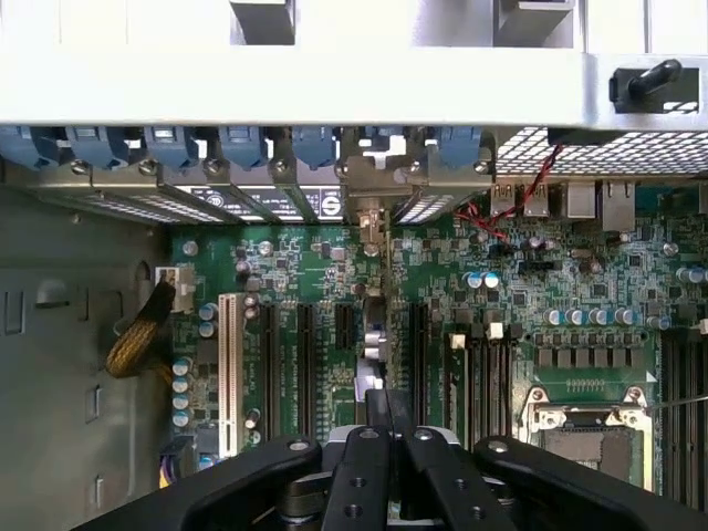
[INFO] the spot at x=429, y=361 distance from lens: 24.2 cm
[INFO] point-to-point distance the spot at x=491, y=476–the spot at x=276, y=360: 15.8 cm
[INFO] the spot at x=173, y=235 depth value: 24.3 cm
